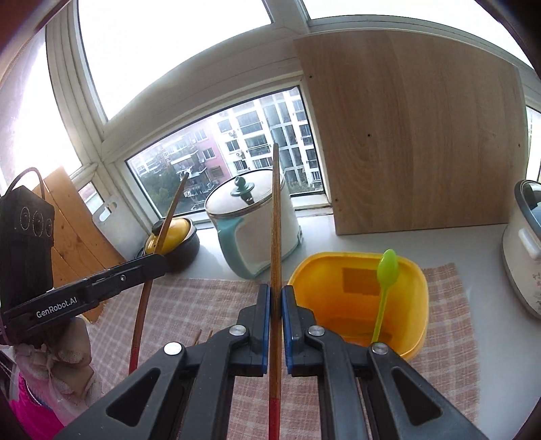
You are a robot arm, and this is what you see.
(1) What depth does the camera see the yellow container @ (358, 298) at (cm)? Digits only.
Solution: 25.7
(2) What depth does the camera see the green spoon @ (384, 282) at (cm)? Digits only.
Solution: 19.3
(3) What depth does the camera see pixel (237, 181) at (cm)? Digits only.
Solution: 38.4
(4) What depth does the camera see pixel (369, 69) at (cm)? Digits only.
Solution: 23.9
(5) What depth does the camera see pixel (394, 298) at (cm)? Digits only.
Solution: 21.9
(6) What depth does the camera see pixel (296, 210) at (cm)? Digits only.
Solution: 56.2
